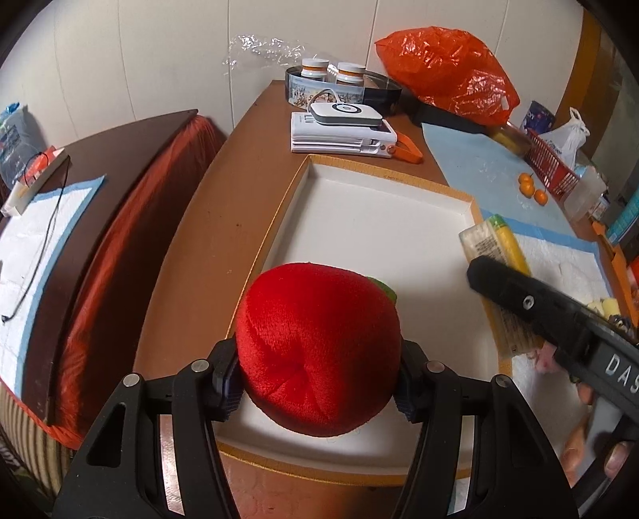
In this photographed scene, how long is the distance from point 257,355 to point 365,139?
309 millimetres

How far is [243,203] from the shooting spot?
0.799 ft

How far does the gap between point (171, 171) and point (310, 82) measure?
354 mm

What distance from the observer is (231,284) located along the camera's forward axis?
0.189 meters

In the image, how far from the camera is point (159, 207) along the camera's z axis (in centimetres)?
42.7

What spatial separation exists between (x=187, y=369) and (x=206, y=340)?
97 mm

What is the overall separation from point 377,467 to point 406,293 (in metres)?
0.142

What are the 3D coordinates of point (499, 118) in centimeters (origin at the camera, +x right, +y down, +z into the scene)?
(39.5, -30.9, 35.4)

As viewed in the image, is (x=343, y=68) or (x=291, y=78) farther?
(x=291, y=78)

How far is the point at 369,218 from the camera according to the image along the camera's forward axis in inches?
9.72

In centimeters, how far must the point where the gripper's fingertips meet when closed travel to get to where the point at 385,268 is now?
10.7

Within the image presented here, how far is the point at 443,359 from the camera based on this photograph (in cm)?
16.5

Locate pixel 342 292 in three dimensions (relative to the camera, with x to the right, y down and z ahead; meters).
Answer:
(0.008, 0.011, 0.081)

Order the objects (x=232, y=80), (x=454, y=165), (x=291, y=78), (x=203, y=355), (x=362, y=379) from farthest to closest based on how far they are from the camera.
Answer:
(x=232, y=80) > (x=291, y=78) > (x=454, y=165) > (x=203, y=355) > (x=362, y=379)

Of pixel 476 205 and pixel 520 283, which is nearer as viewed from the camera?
pixel 520 283

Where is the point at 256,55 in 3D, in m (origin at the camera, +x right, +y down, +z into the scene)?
(-0.148, -0.501, 0.428)

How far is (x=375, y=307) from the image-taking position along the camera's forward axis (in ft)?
0.267

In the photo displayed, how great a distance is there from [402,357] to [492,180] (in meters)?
0.434

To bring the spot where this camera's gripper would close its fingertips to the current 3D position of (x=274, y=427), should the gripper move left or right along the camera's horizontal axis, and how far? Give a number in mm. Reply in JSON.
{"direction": "left", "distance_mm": 27}

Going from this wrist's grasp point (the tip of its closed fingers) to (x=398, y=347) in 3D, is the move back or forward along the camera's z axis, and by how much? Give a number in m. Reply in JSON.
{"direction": "back", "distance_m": 0.048}

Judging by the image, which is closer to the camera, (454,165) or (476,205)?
(476,205)

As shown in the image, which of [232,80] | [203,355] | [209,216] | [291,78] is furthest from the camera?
[232,80]

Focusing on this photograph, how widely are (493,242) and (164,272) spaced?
0.779 ft

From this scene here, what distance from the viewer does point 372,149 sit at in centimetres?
31.2

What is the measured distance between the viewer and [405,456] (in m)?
0.122

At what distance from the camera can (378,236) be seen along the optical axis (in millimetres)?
234

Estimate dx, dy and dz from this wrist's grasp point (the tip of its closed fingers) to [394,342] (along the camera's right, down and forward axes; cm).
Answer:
(2.8, -0.6, -5.0)
